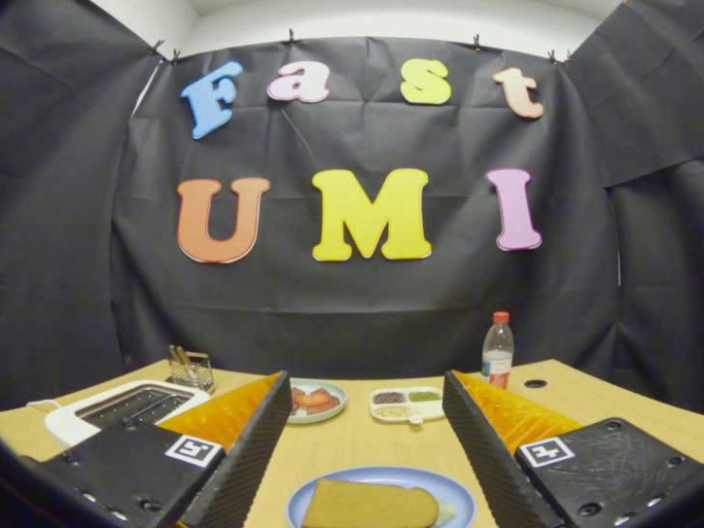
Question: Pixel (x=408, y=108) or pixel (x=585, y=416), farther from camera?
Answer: pixel (x=408, y=108)

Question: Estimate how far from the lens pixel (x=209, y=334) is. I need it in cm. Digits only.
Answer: 89.3

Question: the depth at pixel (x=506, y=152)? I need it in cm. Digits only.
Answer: 93.3

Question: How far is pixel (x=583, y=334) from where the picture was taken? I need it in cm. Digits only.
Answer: 86.2

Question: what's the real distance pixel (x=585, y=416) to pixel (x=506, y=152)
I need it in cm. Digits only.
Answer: 96.7

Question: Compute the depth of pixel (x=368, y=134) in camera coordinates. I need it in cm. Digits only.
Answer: 94.8

